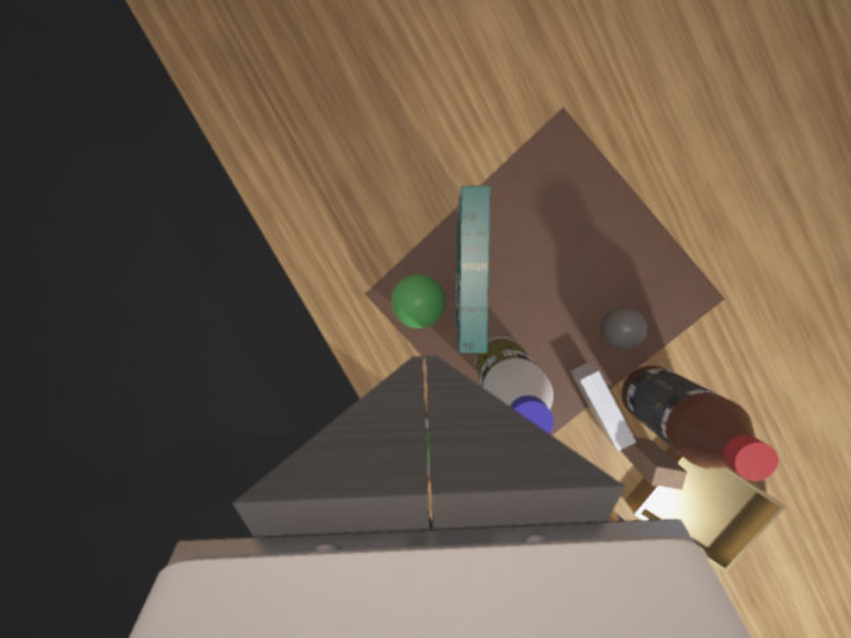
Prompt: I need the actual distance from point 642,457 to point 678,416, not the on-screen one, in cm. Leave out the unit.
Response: 9

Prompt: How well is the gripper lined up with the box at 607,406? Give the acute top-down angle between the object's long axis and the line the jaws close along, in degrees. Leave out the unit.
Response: 63

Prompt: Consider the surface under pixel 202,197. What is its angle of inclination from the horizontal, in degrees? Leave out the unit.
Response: 0

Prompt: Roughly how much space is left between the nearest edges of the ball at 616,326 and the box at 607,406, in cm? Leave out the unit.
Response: 3

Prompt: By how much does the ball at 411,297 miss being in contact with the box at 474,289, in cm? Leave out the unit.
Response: 1

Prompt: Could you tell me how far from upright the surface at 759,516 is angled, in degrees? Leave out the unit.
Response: 1

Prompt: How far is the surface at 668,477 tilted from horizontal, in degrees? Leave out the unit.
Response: 0

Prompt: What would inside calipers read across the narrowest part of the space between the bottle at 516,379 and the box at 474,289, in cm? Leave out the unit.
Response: 3

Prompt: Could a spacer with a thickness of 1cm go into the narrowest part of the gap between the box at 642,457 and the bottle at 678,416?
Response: yes

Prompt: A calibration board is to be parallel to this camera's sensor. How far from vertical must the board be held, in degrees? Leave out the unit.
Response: 81

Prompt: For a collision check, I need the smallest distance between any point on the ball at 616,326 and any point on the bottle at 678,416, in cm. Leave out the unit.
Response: 4

